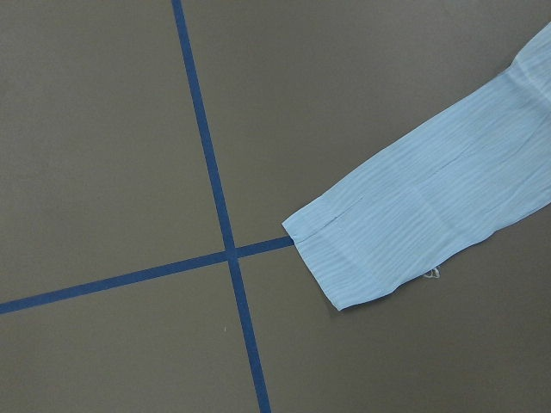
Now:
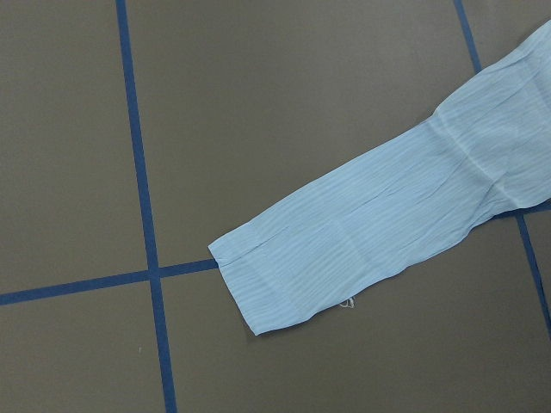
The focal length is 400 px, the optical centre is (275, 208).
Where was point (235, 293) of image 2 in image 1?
[313, 269]
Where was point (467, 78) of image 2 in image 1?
[547, 20]
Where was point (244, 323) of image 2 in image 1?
[326, 299]
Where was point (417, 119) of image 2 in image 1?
[494, 71]
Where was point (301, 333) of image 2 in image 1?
[386, 306]
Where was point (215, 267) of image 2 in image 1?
[291, 244]
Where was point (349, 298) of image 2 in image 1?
[434, 268]
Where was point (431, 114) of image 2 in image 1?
[510, 63]
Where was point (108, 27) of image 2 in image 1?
[163, 12]
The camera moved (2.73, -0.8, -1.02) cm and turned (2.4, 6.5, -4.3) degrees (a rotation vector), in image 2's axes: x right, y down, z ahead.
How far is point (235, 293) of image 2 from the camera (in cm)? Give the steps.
Match in image 1: (313, 269)
Lens distortion: small
With the camera's turn undone = (313, 269) rotated by (-2.4, -6.5, 4.3) degrees = (262, 287)
Disparity in x = 262 - 235 = 27 px
Pixels from centre = 262 - 275 = -13 px
Depth = (focal length · move right - pixels from centre · move ahead) / disparity = (400 · 2.73 - (-13) · (-1.02)) / 27 = (1092 - 13.26) / 27 = 1078.74 / 27 = 40.0 cm
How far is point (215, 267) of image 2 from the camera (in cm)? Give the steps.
Match in image 1: (291, 244)
Lens distortion: small
With the camera's turn undone = (291, 244) rotated by (-2.4, -6.5, 4.3) degrees = (242, 260)
Disparity in x = 242 - 215 = 27 px
Pixels from centre = 242 - 275 = -33 px
Depth = (focal length · move right - pixels from centre · move ahead) / disparity = (400 · 2.73 - (-33) · (-1.02)) / 27 = (1092 - 33.66) / 27 = 1058.34 / 27 = 39.2 cm
